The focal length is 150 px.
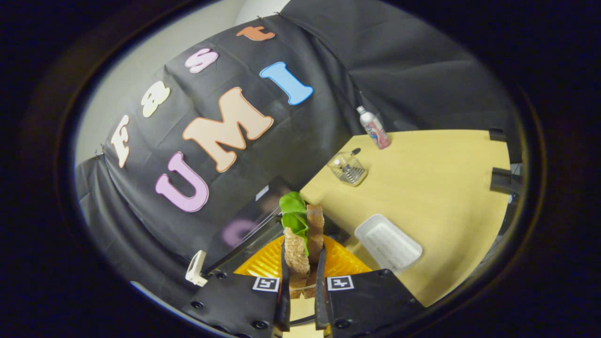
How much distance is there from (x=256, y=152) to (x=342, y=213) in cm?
48.6

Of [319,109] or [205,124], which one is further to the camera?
[319,109]

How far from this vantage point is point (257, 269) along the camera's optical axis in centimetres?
7.8

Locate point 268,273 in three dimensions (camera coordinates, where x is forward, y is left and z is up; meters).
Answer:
(0.074, 0.022, -0.069)

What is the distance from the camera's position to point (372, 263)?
8.71 inches

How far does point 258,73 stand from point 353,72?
55.3cm

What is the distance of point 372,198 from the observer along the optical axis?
37.3cm

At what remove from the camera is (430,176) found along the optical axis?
0.921 ft

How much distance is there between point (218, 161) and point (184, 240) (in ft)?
1.886

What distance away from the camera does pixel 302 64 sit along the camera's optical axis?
591 millimetres

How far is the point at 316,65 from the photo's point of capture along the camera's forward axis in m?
0.612

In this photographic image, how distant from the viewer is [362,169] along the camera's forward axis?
466 mm

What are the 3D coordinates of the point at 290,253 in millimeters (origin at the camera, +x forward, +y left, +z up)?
(95, 10, -63)

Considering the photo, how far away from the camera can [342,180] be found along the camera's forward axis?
0.498m

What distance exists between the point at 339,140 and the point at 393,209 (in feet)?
1.954

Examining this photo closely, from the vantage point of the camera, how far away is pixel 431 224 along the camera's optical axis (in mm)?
202

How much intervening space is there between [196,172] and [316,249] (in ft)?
2.334

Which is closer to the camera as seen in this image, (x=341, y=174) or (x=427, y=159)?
(x=427, y=159)

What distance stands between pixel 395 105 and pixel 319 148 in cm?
57.4

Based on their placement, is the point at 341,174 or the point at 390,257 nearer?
the point at 390,257

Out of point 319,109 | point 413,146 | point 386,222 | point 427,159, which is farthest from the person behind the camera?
point 319,109

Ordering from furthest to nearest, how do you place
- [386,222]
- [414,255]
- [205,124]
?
[205,124], [386,222], [414,255]

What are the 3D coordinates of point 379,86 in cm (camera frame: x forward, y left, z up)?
(67.6, -43.7, 59.3)
